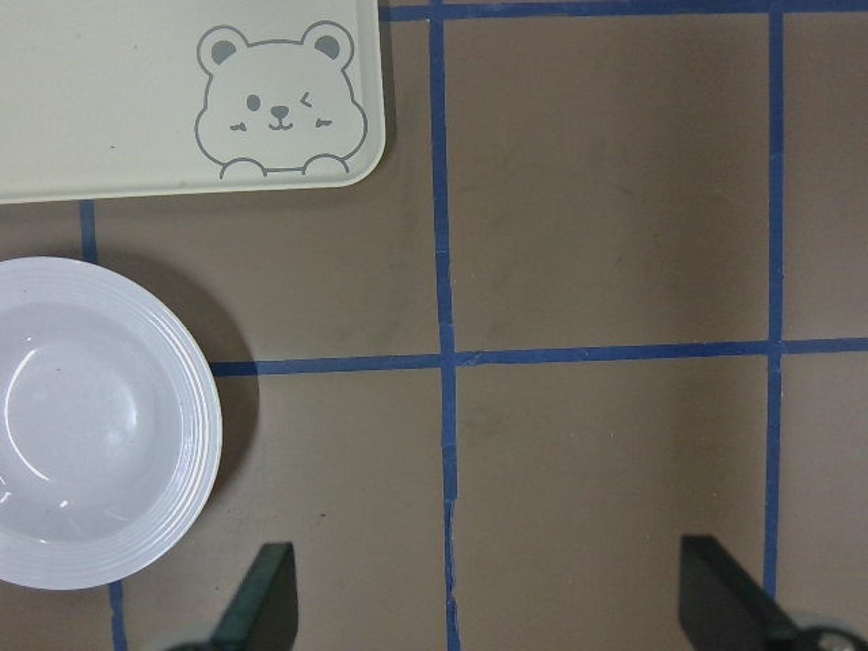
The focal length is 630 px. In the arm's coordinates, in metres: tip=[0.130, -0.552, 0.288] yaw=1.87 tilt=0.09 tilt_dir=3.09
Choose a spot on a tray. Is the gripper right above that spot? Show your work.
Tray: pixel (130, 98)
Spot straight below the gripper: (441, 395)
Error right in the picture ≈ -0.208 m
Error up in the picture ≈ 0.211 m
Picture right, in the arm's axes = (cos(yaw), sin(yaw)) = (cos(1.87), sin(1.87)) = (-0.295, 0.956)
Picture up, in the arm's axes = (-sin(yaw), cos(yaw)) = (-0.956, -0.295)
Move = error right × picture right + error up × picture up = -0.208 × (-0.295, 0.956) + 0.211 × (-0.956, -0.295) = (-0.140, -0.261) m
Goal = tip + move = (0.130, -0.552) + (-0.140, -0.261) = (-0.010, -0.813) m
Distance to move = √((-0.140)² + (-0.261)²) = 0.296 m
Lined up (within 0.02 m)? 0.296 ≥ 0.02, so no
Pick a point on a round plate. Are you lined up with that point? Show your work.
Round plate: pixel (110, 403)
Spot straight below the gripper: (441, 395)
Error right in the picture ≈ -0.235 m
Error up in the picture ≈ 0.000 m
Picture right, in the arm's axes = (cos(yaw), sin(yaw)) = (cos(1.87), sin(1.87)) = (-0.295, 0.956)
Picture up, in the arm's axes = (-sin(yaw), cos(yaw)) = (-0.956, -0.295)
Move = error right × picture right + error up × picture up = -0.235 × (-0.295, 0.956) + 0.000 × (-0.956, -0.295) = (0.069, -0.225) m
Goal = tip + move = (0.130, -0.552) + (0.069, -0.225) = (0.199, -0.777) m
Distance to move = √(0.069² + (-0.225)²) = 0.235 m
Lined up (within 0.02 m)? 0.235 ≥ 0.02, so no
